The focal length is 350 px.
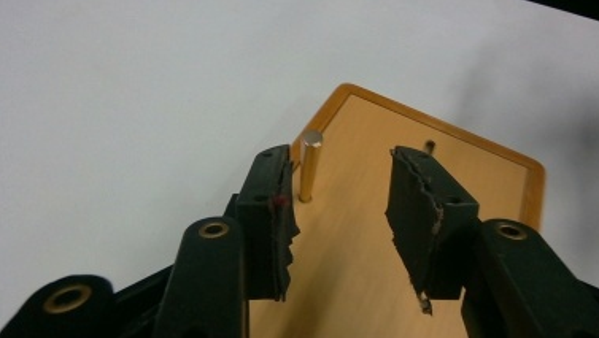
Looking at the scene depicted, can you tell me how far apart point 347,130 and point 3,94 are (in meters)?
0.214

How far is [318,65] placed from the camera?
0.252 m

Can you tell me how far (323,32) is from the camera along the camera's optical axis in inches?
10.89

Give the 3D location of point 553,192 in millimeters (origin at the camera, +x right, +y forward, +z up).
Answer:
(147, 194, -14)

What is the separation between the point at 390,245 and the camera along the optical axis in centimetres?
16.9

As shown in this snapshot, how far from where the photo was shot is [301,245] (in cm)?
16.7

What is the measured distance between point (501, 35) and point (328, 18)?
5.95 inches

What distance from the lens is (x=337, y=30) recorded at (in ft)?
0.919

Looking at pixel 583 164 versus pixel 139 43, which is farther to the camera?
pixel 139 43

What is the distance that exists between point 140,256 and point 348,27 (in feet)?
0.754

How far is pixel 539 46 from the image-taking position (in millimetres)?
284

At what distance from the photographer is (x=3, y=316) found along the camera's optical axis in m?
0.144

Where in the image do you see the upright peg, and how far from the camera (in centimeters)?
(310, 165), 16.2 centimeters

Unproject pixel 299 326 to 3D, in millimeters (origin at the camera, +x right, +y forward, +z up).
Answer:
(0, 146, -66)

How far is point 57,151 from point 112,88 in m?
0.055

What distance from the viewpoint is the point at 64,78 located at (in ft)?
0.753

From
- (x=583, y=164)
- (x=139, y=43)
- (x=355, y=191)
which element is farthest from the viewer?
(x=139, y=43)

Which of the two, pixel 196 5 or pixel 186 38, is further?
pixel 196 5
